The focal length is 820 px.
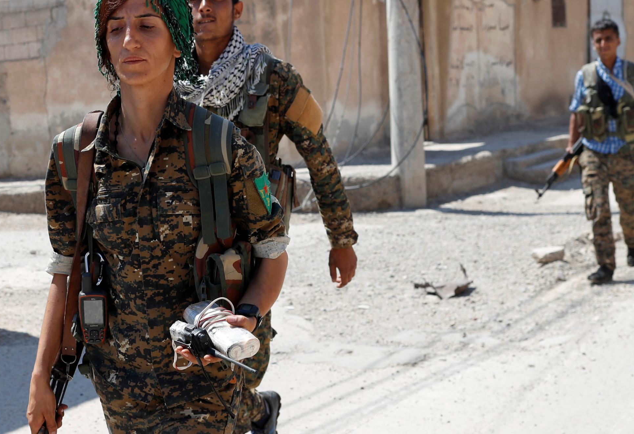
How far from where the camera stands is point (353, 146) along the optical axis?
11.4m

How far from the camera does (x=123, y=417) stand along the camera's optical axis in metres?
2.03

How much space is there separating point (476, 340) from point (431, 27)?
8.15 m

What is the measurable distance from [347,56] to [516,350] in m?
7.16

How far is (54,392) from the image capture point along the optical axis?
209cm

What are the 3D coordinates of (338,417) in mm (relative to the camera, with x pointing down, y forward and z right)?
(928, 3784, 98)

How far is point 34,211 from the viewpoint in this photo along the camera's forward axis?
10.6 m

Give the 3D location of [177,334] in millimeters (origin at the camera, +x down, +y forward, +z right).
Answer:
(255, 1790, -303)

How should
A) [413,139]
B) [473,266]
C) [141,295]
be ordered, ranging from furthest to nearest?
[413,139]
[473,266]
[141,295]

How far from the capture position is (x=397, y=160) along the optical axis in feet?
31.2

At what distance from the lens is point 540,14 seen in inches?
555

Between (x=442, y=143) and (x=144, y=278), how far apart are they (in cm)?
1057

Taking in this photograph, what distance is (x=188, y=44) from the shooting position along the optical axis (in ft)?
6.80

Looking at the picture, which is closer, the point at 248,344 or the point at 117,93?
the point at 248,344

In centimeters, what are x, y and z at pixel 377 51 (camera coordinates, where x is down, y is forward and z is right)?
(-233, 1160, 86)

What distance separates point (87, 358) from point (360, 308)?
3.75 m

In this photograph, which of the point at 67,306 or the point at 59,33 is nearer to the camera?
the point at 67,306

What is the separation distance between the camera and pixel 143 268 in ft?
6.44

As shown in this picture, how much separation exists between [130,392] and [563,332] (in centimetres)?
357

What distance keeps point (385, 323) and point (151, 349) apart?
352 centimetres

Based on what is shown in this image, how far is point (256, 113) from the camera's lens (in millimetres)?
2995

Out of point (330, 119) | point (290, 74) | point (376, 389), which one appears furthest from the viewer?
point (330, 119)

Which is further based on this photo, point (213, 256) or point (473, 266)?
point (473, 266)
